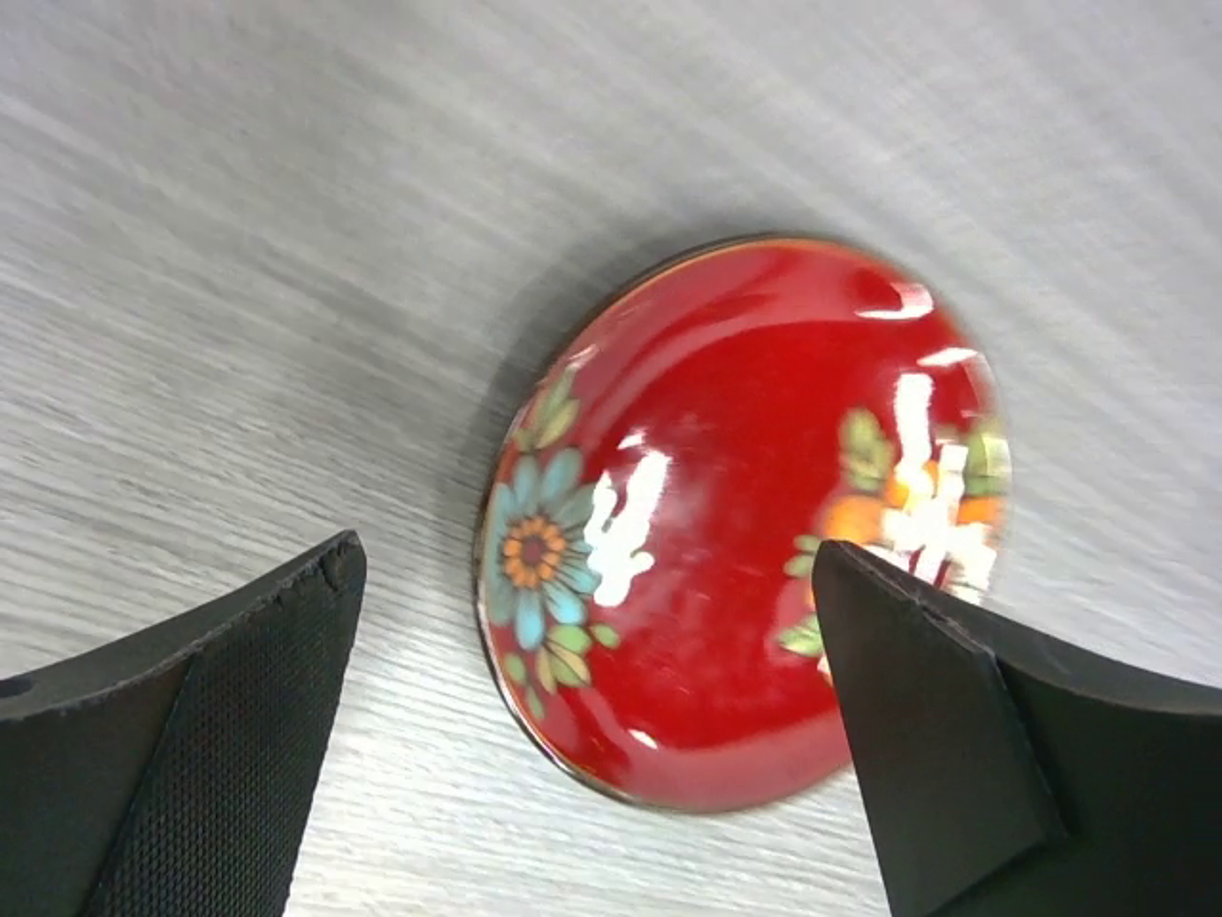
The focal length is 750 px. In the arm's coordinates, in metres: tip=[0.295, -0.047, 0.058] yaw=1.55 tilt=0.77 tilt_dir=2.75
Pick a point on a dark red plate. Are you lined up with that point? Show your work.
Dark red plate: pixel (778, 396)
Spot straight below the gripper: (544, 511)
Gap right in the image ~ 0.064 m
Gap up in the image ~ 0.026 m
Image right, in the arm's axes = (cos(yaw), sin(yaw)) = (cos(1.55), sin(1.55)) = (0.021, 1.000)
Image up, in the arm's axes = (-sin(yaw), cos(yaw)) = (-1.000, 0.021)
Move = gap right * image right + gap up * image up = 0.064 * (0.021, 1.000) + 0.026 * (-1.000, 0.021) = (-0.025, 0.065) m
Target = tip + move = (0.295, -0.047) + (-0.025, 0.065) = (0.270, 0.018) m
Length of the move = sqrt((-0.025)**2 + 0.065**2) = 0.070 m
Lined up (within 0.02 m)? 0.070 >= 0.02, so no
